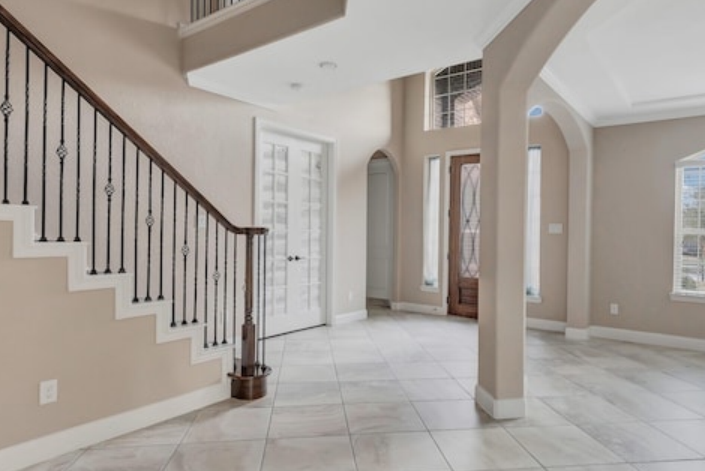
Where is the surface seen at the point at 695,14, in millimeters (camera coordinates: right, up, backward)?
(2219, 1433, -2642)

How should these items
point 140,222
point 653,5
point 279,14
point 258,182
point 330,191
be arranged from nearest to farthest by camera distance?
point 653,5
point 279,14
point 140,222
point 258,182
point 330,191

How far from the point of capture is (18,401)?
8.42 ft

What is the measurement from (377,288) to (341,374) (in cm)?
355

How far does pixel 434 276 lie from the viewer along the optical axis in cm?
660

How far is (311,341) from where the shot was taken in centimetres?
507

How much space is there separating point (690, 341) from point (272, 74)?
5.14 m

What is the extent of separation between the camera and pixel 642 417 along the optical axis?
9.66 feet

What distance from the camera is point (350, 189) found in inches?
237

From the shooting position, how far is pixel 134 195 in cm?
384

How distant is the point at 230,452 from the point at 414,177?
15.8 ft

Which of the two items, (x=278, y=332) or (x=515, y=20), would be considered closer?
(x=515, y=20)

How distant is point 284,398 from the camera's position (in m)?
3.45

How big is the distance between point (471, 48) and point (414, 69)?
56cm

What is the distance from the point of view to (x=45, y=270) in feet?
8.63

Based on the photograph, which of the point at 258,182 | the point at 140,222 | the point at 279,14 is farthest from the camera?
the point at 258,182

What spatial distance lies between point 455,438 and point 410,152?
15.4 ft

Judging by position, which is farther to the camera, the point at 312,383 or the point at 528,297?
the point at 528,297

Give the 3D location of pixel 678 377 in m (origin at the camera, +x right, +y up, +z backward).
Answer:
(2.89, -1.26, -3.74)

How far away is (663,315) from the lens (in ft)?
15.7

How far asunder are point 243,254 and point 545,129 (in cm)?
391

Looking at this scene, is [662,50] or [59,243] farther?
[662,50]

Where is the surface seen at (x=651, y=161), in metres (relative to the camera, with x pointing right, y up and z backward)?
(3.44, 0.85, -4.80)
